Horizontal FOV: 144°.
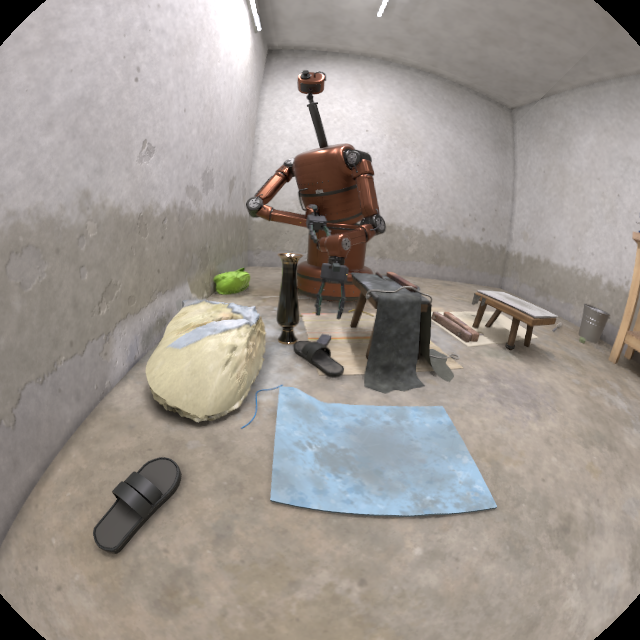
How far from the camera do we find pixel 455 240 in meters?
2.55

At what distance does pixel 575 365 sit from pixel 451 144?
8.442ft

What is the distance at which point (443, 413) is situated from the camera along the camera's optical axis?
1.993 feet

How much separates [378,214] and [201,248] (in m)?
0.96

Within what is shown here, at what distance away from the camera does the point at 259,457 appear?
464 millimetres

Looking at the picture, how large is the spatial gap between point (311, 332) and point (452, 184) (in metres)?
2.52

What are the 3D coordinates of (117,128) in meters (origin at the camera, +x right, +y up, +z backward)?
(-0.583, 0.552, -0.411)

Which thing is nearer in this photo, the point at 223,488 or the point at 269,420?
the point at 223,488

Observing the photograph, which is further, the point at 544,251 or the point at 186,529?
the point at 544,251

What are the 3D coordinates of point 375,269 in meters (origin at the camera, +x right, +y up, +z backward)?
(0.593, 0.539, -2.632)

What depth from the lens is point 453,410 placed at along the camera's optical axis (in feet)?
2.06

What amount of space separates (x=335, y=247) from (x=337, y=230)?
53.9 centimetres

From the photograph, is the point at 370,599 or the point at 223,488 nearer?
the point at 370,599

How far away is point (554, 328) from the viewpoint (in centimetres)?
135.2

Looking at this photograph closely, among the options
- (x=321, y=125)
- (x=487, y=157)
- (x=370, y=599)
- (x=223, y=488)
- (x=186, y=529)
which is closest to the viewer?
(x=370, y=599)

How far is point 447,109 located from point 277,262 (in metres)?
2.72

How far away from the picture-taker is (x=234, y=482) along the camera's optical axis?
1.296 feet

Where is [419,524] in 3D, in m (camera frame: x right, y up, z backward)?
(0.176, -0.362, -0.322)

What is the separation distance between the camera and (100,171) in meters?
0.41

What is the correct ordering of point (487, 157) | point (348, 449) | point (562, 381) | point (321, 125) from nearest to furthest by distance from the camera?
point (348, 449), point (562, 381), point (321, 125), point (487, 157)

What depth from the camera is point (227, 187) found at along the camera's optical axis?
1560mm

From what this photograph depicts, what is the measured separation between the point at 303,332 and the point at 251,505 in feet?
2.54

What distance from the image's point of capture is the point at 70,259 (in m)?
0.39
